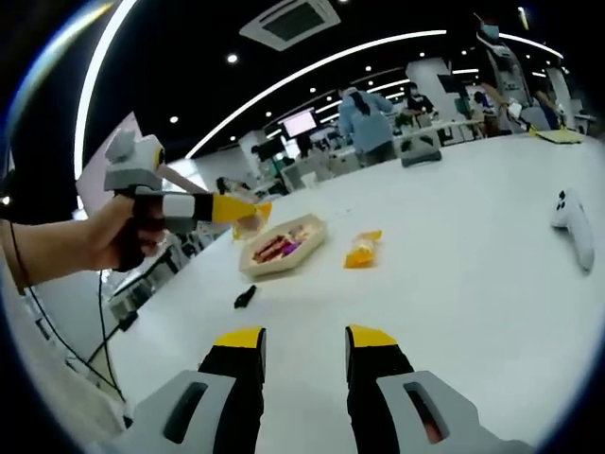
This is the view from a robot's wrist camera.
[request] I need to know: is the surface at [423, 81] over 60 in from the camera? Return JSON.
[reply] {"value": true}
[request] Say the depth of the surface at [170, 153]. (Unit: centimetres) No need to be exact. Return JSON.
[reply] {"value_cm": 377}
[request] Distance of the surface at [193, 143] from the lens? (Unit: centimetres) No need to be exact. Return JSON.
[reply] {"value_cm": 411}
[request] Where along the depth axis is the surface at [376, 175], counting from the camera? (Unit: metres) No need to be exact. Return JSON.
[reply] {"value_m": 0.72}
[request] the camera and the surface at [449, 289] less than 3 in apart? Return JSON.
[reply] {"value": false}
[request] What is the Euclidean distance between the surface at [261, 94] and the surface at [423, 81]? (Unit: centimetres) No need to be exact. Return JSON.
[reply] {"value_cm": 400}
